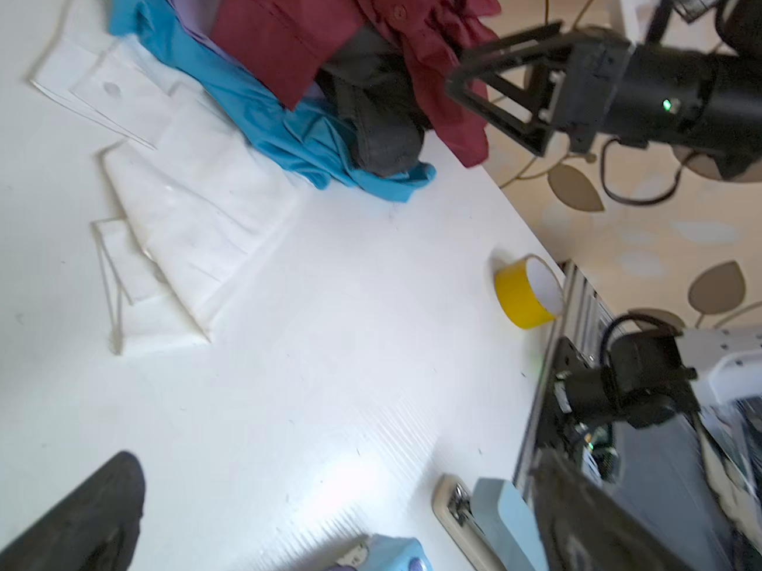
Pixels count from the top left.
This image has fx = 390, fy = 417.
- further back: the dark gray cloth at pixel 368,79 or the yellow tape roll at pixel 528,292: The yellow tape roll.
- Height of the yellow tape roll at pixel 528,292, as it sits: 5 cm.
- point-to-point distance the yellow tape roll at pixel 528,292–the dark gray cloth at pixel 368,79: 33 cm.
